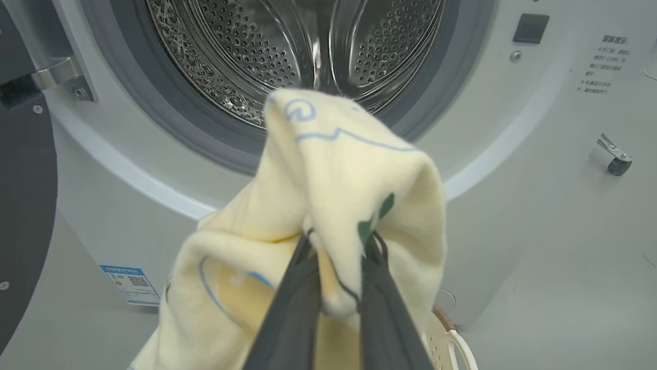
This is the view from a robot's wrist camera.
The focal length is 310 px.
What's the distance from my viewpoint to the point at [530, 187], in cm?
32.2 cm

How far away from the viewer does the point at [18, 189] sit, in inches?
9.9 in

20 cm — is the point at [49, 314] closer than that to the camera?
no

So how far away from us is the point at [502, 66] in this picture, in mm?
262 mm

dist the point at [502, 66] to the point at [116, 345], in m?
0.647 m

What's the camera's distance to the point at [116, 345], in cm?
49.8 cm

